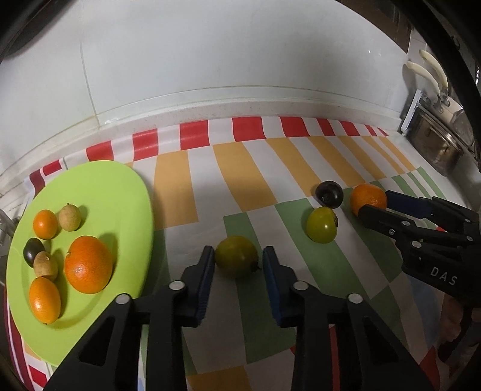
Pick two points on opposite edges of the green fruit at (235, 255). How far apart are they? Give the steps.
Actual size ≈ 2.8 cm
Edges: (230, 235), (241, 276)
Size in pixels = √((241 − 230)² + (276 − 235)²) = 42 px
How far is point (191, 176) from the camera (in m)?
0.182
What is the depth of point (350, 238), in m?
0.143
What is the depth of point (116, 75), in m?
0.143
